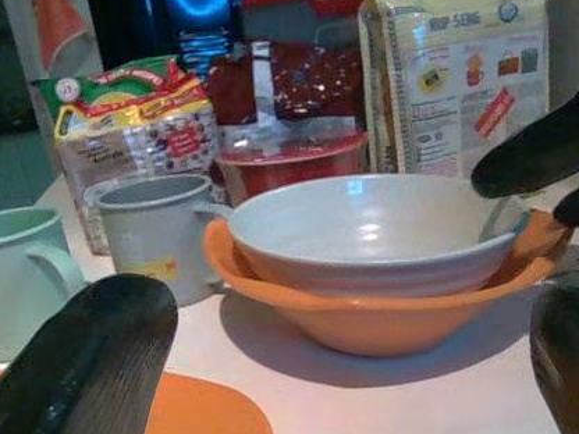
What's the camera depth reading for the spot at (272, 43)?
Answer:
53.4 cm
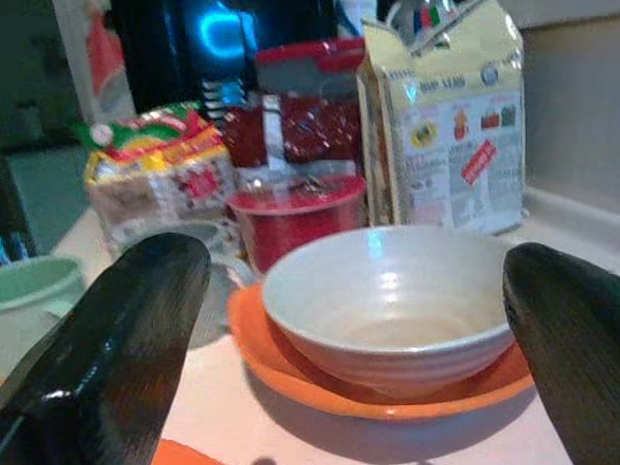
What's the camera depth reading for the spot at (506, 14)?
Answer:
43.4 cm
